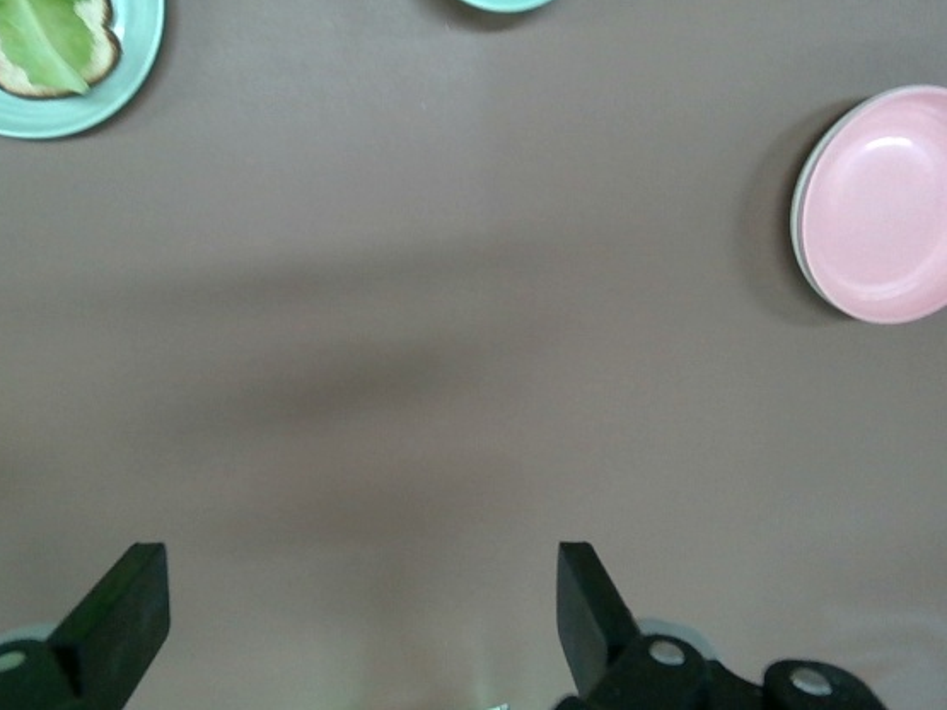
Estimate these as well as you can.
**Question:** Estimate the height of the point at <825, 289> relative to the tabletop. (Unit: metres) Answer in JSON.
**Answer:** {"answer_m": 0.025}

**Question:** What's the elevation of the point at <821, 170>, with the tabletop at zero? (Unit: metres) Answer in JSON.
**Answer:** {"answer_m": 0.015}

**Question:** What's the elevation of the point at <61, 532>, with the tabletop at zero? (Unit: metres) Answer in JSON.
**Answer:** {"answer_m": 0.000}

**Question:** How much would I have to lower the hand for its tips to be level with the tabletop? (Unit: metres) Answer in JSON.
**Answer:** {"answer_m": 0.395}

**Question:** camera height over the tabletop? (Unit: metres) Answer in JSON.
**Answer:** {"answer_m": 0.539}

